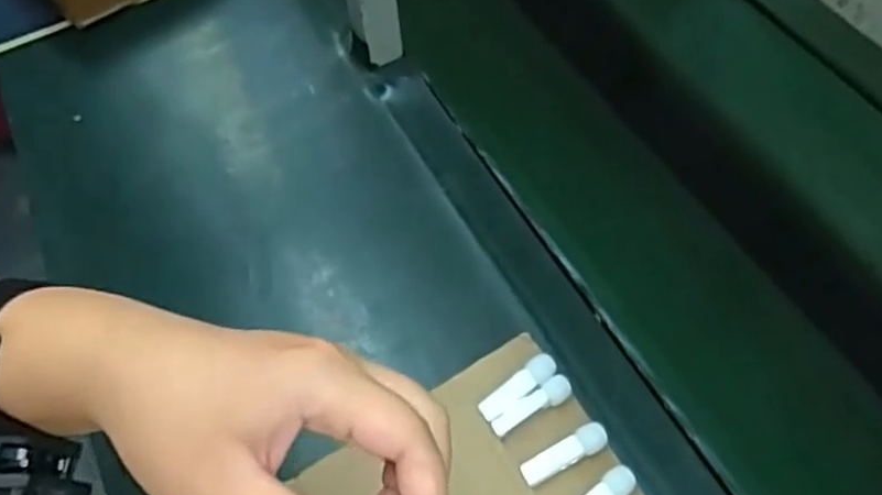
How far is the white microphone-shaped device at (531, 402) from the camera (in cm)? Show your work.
Opposite edges: (494, 433), (569, 381)
Physical size: about 6.6 cm
Size in pixels = sqrt((569 - 494)^2 + (433 - 381)^2) = 91 px
Focal length: about 740 px
Depth = focal length * physical size / size in pixels = 740 * 6.6 / 91 = 53.7 cm
